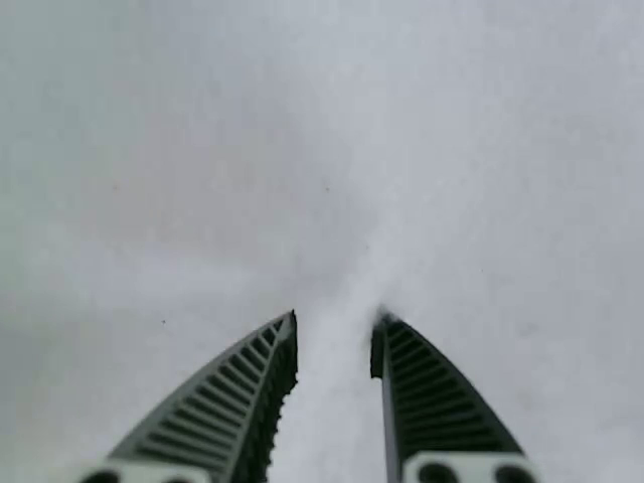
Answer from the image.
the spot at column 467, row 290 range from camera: 15.2 cm
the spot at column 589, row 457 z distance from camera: 15.9 cm
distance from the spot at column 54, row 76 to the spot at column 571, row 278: 17.7 cm
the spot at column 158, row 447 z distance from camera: 8.1 cm
